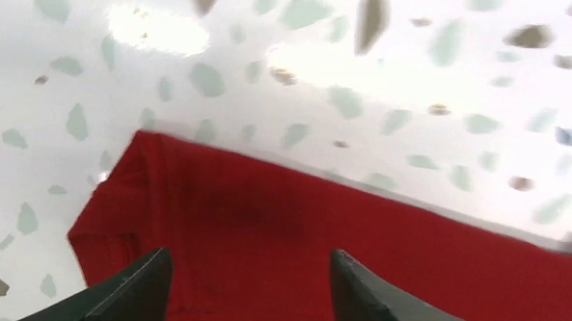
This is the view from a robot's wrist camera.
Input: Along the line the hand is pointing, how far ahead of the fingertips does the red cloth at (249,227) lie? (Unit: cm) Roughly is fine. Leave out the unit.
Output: 3
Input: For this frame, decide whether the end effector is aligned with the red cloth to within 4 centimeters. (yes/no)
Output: Yes
